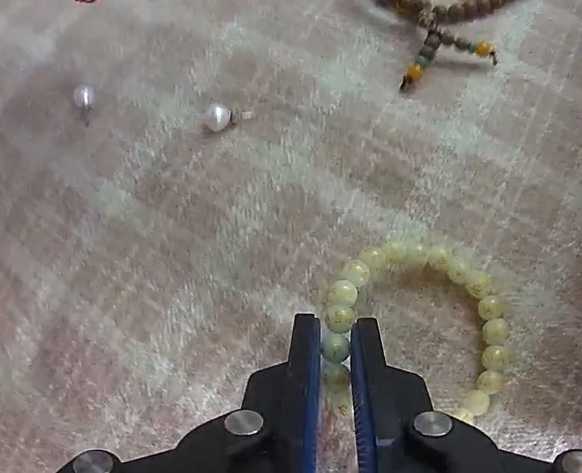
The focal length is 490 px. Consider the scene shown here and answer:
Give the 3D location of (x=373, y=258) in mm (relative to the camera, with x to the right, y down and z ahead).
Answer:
(25, 7, 147)

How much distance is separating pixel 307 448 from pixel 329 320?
0.064 m

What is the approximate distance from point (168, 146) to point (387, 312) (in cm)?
9.5

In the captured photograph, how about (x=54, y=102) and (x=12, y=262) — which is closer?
(x=12, y=262)

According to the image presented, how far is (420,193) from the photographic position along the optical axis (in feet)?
0.496

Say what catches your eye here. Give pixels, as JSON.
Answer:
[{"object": "pale yellow bead bracelet", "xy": [432, 331]}]

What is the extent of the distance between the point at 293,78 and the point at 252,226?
58mm

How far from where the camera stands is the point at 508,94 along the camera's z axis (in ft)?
0.518

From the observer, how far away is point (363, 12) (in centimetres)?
17.7

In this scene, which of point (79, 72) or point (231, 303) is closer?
point (231, 303)

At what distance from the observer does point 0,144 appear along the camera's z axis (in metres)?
0.183

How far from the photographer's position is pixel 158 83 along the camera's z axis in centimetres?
17.8

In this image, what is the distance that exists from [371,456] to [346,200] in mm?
92

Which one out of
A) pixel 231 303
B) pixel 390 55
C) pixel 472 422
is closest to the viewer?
pixel 472 422

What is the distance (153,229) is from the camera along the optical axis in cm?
15.9

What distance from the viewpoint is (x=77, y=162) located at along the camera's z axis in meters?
0.172

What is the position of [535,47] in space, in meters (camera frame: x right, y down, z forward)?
(0.096, -0.074, 0.163)

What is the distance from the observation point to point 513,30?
0.167 m
